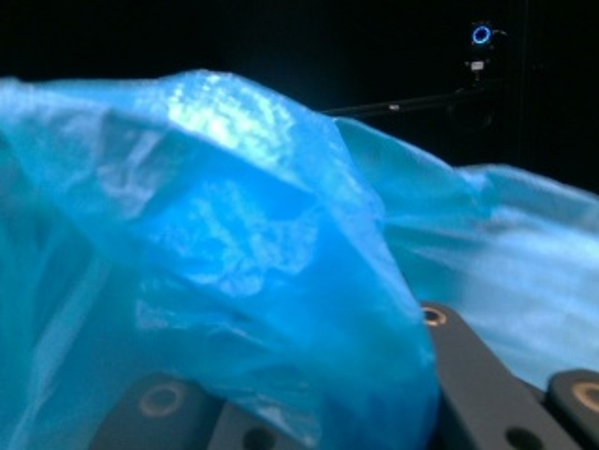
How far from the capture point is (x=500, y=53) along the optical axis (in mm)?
1531

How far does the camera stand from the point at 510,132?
5.166 ft

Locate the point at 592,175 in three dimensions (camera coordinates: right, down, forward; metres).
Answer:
(0.962, -0.163, 1.328)

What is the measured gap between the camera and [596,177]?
132.1 cm

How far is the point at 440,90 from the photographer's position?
1.537m

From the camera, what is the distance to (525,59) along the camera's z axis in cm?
145.8

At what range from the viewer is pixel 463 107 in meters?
1.594

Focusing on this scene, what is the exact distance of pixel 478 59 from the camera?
61.12 inches

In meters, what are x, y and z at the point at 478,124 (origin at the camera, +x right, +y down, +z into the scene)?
(0.725, -0.406, 1.647)

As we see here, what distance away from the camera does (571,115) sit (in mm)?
1352

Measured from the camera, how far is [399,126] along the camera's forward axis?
148.7 cm
